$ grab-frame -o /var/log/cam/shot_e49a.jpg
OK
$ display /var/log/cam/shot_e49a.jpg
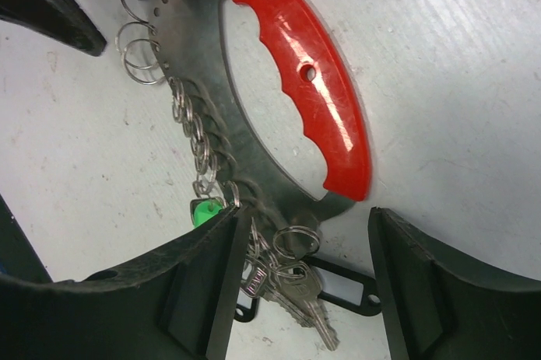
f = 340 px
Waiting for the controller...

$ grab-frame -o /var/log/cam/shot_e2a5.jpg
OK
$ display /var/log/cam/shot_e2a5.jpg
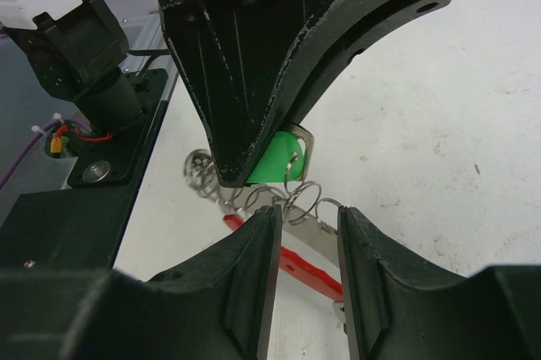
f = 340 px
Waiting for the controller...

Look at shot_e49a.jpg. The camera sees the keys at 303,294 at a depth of seventeen centimetres.
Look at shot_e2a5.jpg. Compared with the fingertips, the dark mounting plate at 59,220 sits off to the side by twenty-six centimetres left.
